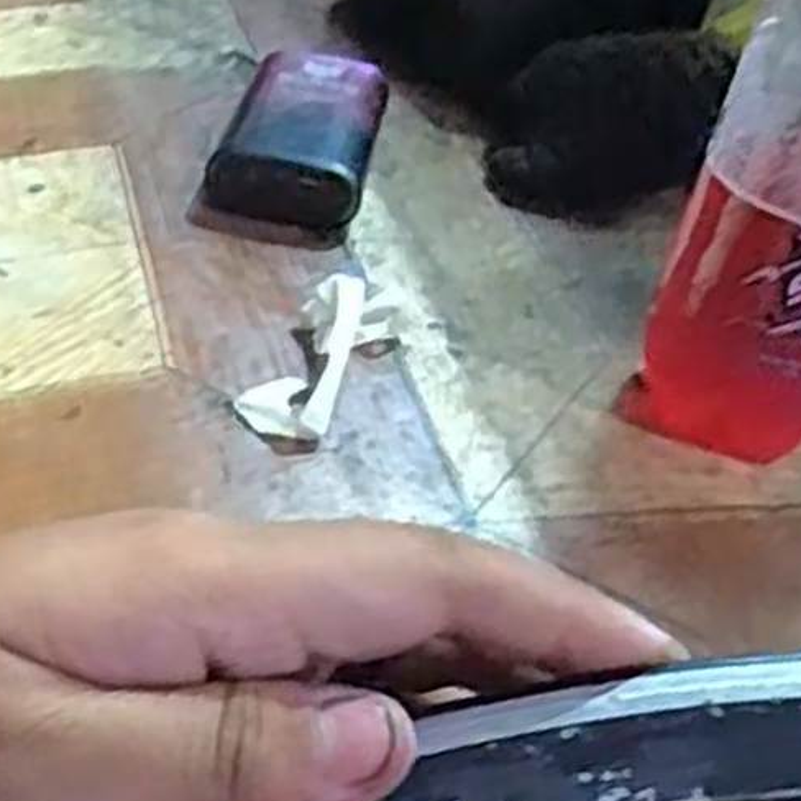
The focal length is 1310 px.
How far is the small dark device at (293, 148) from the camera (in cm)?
42.6
